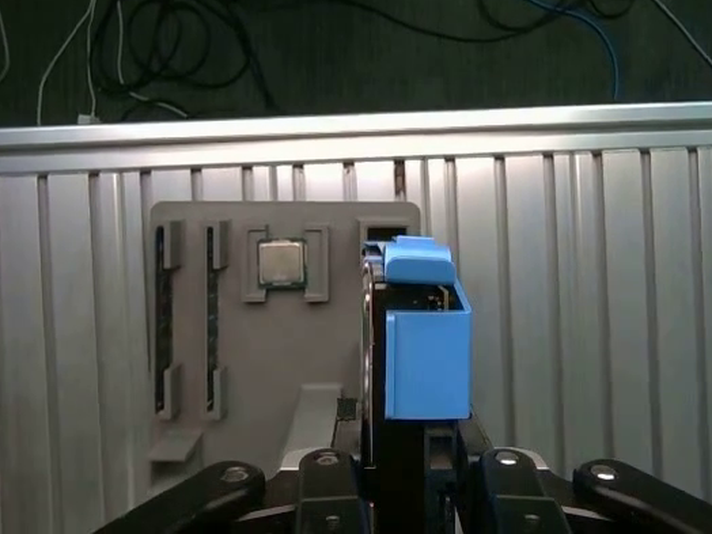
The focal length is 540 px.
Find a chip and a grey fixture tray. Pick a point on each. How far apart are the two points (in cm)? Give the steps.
Chip: pixel (279, 262), depth: about 40.1 cm
Grey fixture tray: pixel (292, 344), depth: about 41.3 cm
Difference across the image: about 6.4 cm
Depth difference = 41.3 - 40.1 = 1.2 cm
Distance = sqrt(difference across the image^2 + depth difference^2) = sqrt(6.4^2 + 1.2^2) = 6.5 cm
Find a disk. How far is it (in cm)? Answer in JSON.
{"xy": [423, 329], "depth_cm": 11.8}
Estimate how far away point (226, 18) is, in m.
1.257
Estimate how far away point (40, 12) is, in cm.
125.9
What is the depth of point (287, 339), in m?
0.413
